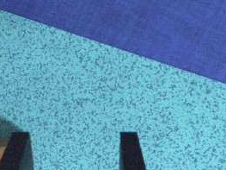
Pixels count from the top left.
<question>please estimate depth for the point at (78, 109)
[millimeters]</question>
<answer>260 mm</answer>
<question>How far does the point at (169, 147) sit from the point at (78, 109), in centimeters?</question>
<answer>7.4 cm</answer>
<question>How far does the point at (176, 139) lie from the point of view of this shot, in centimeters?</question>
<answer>24.6 cm</answer>
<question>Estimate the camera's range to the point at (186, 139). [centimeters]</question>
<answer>24.4 cm</answer>
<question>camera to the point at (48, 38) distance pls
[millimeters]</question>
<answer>260 mm</answer>
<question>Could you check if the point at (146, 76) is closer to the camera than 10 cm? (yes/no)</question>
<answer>no</answer>
